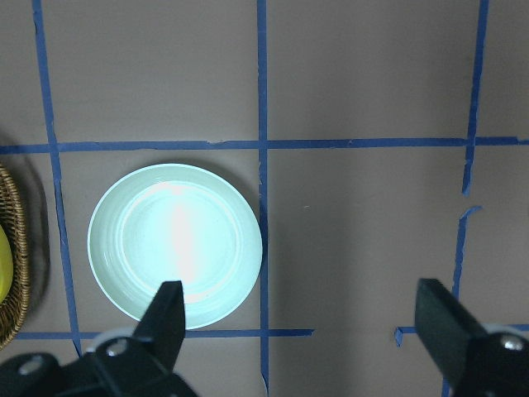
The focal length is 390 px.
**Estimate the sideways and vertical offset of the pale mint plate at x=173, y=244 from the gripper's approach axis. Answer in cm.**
Left: 13.3 centimetres; down: 7.8 centimetres

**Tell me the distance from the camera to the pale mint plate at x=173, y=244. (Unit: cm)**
45.8 centimetres

